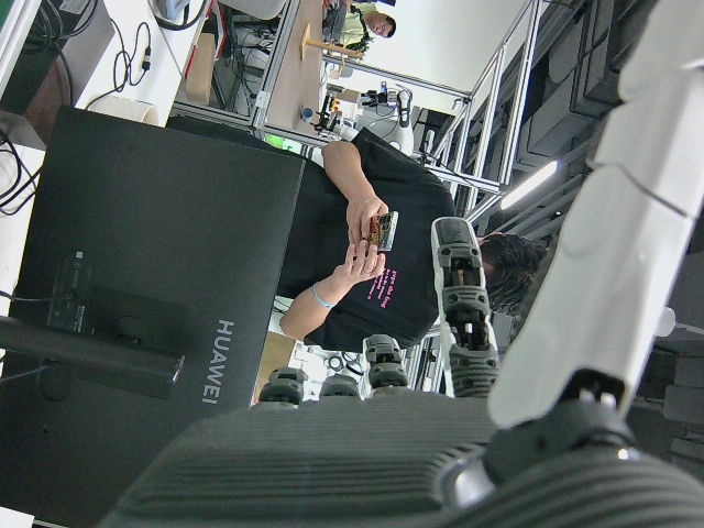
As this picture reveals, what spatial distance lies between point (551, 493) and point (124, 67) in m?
1.084

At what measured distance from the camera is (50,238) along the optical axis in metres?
0.636

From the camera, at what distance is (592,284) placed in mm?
83

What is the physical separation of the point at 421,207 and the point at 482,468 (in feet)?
4.130

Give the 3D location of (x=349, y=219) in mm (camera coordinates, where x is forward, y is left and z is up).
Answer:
(1143, 10, 107)

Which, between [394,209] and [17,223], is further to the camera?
[394,209]

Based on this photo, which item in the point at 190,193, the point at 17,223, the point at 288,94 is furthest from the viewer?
the point at 288,94

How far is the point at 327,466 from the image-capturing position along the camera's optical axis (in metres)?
0.088

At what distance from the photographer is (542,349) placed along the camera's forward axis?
0.287 feet

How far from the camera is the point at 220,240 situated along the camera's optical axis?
24.96 inches

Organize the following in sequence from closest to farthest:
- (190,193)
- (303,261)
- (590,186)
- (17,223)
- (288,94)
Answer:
(590,186) < (190,193) < (17,223) < (303,261) < (288,94)

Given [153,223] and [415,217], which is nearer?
[153,223]

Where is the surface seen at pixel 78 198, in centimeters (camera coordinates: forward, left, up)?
(63.3, 34.2, 8.6)

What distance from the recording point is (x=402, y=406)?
110 mm

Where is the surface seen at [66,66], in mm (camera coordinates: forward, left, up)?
(669, 378, 265)

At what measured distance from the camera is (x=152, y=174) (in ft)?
2.072

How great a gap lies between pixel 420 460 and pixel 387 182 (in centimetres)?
126.4

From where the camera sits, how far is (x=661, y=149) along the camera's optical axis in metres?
0.083

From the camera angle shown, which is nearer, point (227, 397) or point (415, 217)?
point (227, 397)

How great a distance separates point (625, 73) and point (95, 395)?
703 mm

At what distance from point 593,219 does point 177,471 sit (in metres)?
0.085

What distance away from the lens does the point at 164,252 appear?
0.634m
